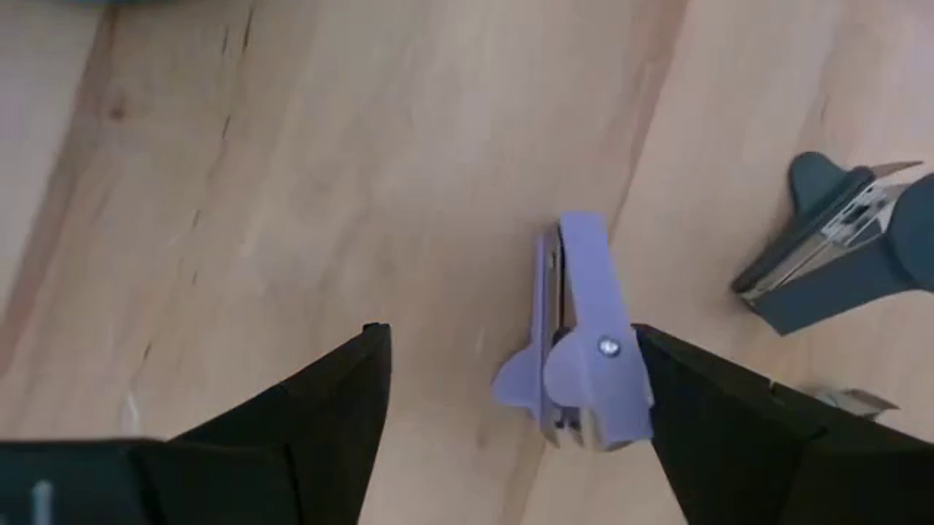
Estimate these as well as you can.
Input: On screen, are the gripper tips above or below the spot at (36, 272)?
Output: below
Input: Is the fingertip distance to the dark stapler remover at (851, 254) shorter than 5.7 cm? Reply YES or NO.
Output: NO
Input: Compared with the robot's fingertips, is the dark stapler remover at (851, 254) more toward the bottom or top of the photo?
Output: top
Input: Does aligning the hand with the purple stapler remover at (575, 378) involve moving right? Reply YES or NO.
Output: YES
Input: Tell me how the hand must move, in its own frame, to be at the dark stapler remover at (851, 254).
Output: 7.9 cm right / 2.1 cm up / 0.8 cm forward
